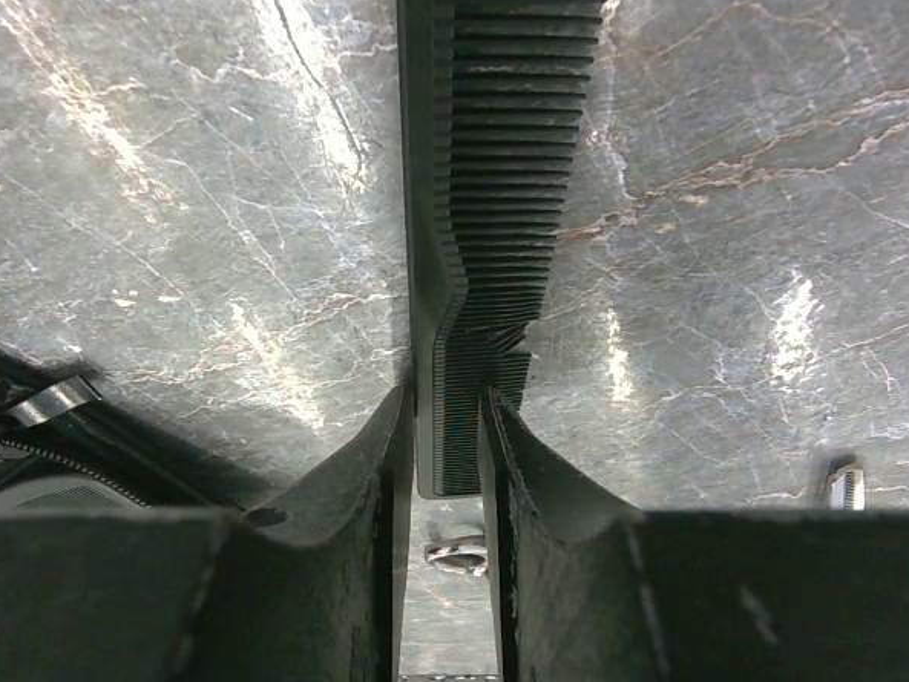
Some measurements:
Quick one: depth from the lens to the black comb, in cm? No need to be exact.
8 cm
